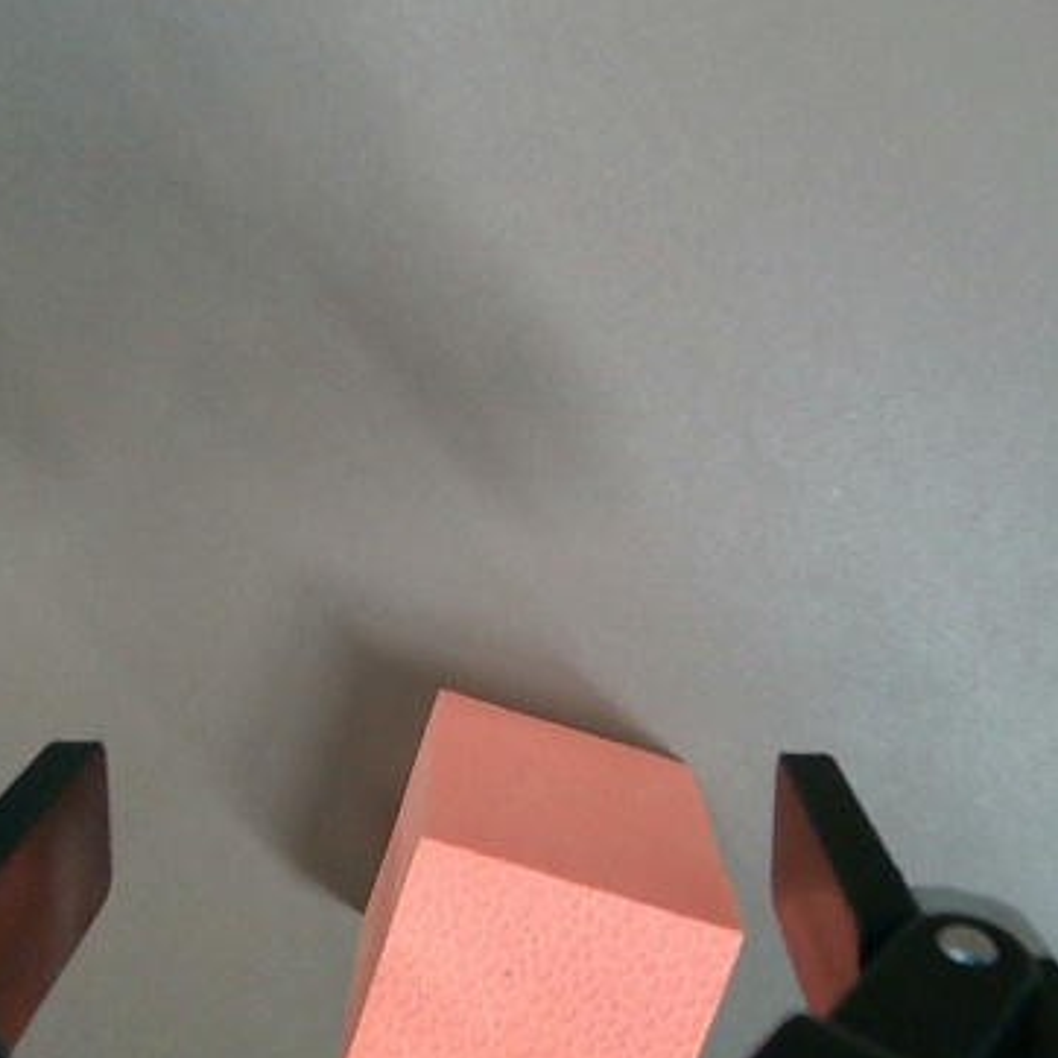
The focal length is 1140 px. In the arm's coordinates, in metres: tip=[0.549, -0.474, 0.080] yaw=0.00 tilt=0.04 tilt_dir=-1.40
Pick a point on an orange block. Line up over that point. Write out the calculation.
Orange block: pixel (547, 907)
Spot straight below the gripper: (466, 615)
Offset right in the picture ≈ 0.016 m
Offset up in the picture ≈ -0.031 m
Picture right, in the arm's axes = (cos(yaw), sin(yaw)) = (cos(0.00), sin(0.00)) = (1.000, 0.000)
Picture up, in the arm's axes = (-sin(yaw), cos(yaw)) = (0.000, 1.000)
Move = offset right · picture right + offset up · picture up = 0.016 · (1.000, 0.000) + (-0.031) · (0.000, 1.000) = (0.016, -0.031) m
Target = tip + move = (0.549, -0.474) + (0.016, -0.031) = (0.565, -0.505) m
Distance to move = √(0.016² + (-0.031)²) = 0.035 m
Lined up to begin with (within 0.02 m)? 0.035 ≥ 0.02, so no
